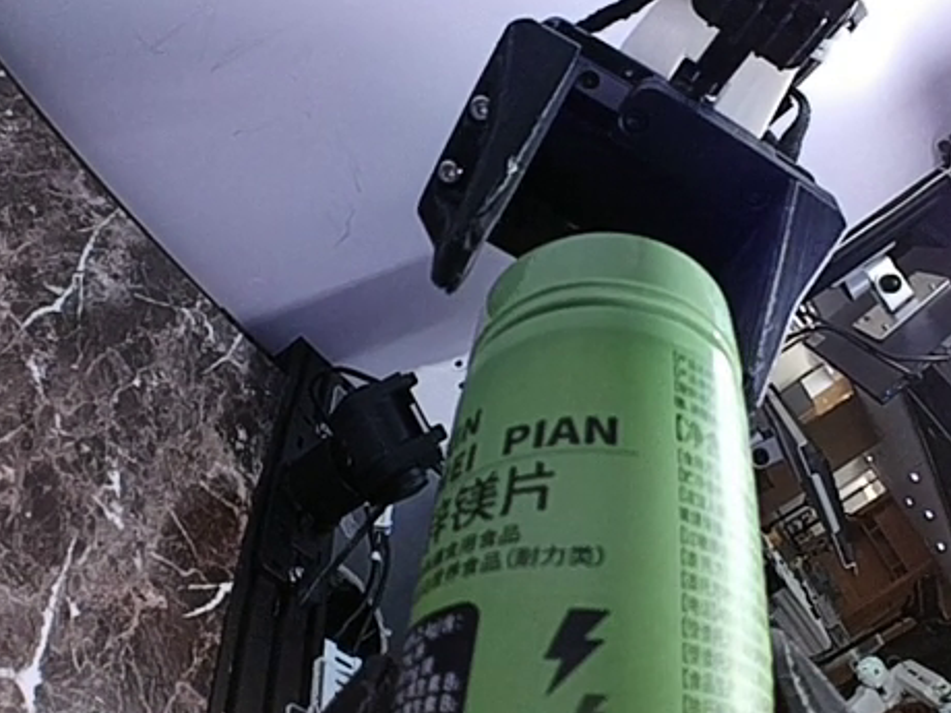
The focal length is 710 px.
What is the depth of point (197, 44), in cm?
56.8
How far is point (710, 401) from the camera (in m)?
0.100
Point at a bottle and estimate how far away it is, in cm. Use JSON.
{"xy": [586, 652], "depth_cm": 6.5}
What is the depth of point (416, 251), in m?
0.713
